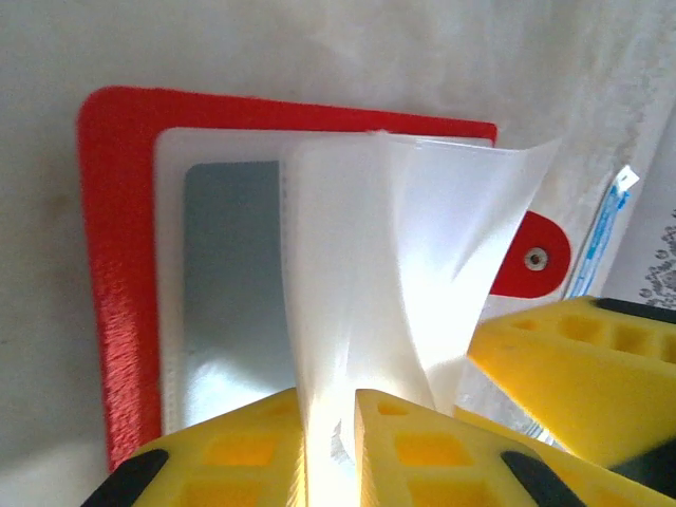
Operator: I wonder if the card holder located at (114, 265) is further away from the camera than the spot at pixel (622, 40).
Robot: no
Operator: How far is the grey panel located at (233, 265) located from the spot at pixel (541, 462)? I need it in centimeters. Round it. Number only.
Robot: 7
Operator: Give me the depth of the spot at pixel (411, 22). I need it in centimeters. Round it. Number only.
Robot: 12
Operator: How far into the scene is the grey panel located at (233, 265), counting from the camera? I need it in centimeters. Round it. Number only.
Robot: 10
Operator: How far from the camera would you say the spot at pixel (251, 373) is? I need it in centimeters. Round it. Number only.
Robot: 11
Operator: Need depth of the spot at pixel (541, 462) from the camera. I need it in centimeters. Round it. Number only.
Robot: 6
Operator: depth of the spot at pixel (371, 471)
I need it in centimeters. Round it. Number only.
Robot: 6
